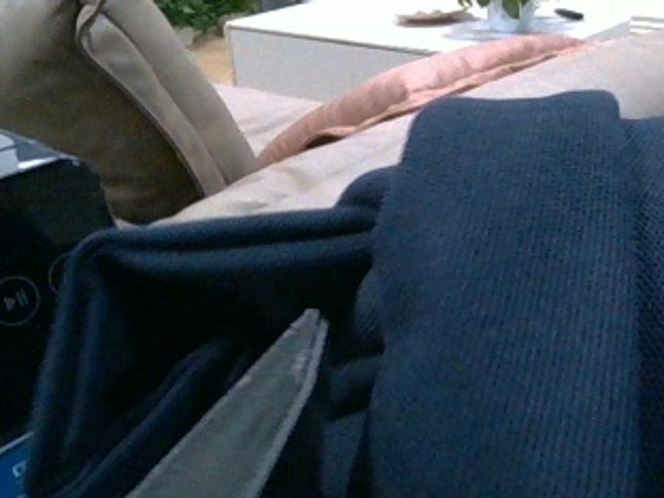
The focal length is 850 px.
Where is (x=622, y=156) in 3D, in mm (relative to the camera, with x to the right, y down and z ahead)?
(36, -12, 103)

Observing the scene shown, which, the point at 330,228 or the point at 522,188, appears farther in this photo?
the point at 330,228

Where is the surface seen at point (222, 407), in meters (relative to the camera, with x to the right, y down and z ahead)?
(-0.009, 0.014, 0.077)

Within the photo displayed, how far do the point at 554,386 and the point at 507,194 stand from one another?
26 millimetres

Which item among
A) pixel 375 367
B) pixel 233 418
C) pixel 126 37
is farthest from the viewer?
pixel 126 37

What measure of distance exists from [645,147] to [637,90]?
0.781 m

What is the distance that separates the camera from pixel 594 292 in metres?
0.091

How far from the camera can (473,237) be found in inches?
3.92

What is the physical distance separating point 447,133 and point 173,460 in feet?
0.206

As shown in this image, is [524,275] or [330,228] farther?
[330,228]

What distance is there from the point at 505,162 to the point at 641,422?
3.6cm

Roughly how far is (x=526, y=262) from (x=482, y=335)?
1.0 centimetres

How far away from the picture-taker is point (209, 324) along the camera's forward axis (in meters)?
0.128

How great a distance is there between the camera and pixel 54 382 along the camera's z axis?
125 mm

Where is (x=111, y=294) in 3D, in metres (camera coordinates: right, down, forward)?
(-0.031, 0.006, 0.126)

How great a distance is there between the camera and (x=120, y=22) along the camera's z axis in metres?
0.704

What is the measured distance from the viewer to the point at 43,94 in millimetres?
736

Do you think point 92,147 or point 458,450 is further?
point 92,147

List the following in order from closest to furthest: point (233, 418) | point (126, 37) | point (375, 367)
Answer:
1. point (233, 418)
2. point (375, 367)
3. point (126, 37)

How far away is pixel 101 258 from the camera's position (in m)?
0.126

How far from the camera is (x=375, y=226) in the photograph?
116mm

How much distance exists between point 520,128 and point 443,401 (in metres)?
0.040

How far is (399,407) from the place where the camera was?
93 millimetres
